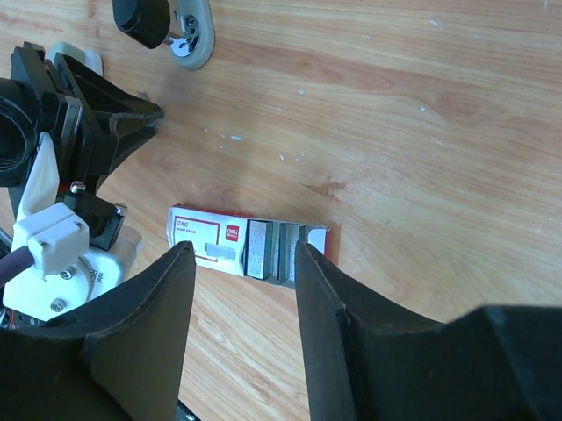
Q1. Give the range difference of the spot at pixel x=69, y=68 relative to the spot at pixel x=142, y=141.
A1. -5.7 cm.

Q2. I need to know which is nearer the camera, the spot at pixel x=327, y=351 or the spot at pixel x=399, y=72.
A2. The spot at pixel x=327, y=351.

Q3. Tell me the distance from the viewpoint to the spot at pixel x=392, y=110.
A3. 19.9 cm.

